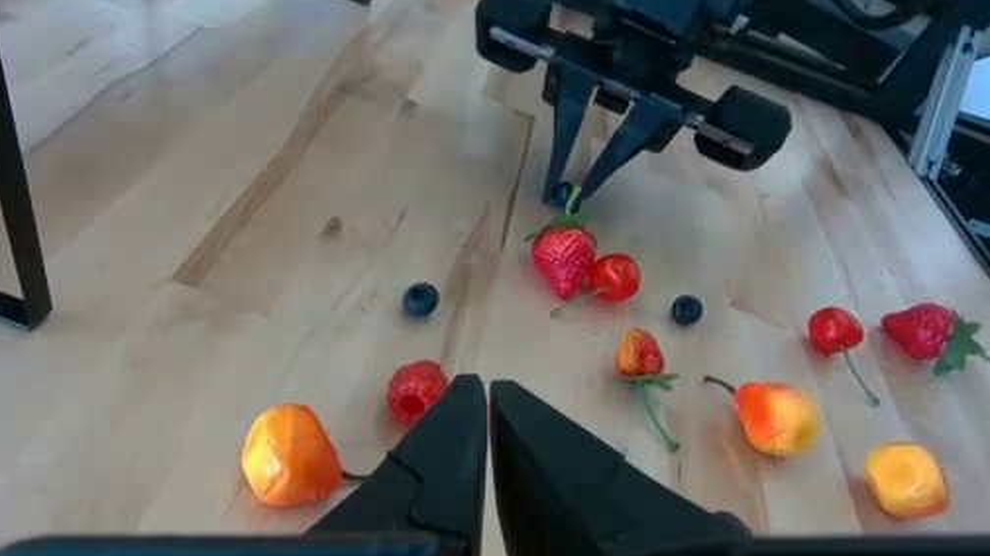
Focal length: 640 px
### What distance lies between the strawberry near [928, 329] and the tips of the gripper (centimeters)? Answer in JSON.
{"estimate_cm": 37.7}

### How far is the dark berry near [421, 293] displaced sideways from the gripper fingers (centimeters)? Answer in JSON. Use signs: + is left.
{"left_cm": 1.5}

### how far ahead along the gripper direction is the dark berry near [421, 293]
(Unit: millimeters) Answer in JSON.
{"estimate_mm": 180}

